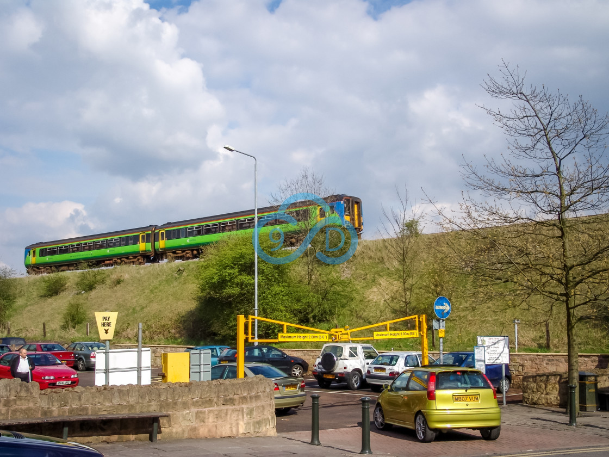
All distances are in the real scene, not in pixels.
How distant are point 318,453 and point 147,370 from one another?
531cm

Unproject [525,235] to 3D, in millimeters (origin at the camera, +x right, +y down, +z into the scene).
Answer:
(6118, 188, 15359)

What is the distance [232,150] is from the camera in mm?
25047

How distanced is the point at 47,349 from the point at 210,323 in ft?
40.1

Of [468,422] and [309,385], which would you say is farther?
[309,385]

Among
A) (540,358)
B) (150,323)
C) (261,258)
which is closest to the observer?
(540,358)

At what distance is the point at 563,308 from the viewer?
92.5 ft

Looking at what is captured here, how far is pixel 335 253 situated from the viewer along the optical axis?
3819 cm

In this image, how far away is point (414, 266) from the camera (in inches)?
1394

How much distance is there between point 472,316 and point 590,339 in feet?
21.2

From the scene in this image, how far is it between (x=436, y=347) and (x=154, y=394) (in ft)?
64.1

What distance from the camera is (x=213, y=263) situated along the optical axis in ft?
114

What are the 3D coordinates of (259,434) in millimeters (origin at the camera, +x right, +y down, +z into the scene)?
(-892, 4105, 11039)

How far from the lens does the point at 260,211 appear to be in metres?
38.2

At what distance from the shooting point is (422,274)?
1283 inches

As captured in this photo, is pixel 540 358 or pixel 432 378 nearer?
pixel 432 378

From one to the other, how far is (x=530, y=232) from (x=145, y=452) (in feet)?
38.1

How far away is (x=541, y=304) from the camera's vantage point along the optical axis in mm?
26172

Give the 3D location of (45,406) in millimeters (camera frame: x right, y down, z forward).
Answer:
(-4086, 2799, 8750)

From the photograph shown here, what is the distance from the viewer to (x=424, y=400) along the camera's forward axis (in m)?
10.5

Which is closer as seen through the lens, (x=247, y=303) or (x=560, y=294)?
(x=560, y=294)

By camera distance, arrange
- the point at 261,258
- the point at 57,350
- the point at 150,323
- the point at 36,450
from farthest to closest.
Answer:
the point at 150,323, the point at 261,258, the point at 57,350, the point at 36,450

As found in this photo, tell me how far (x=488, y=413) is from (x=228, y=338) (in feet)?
86.8
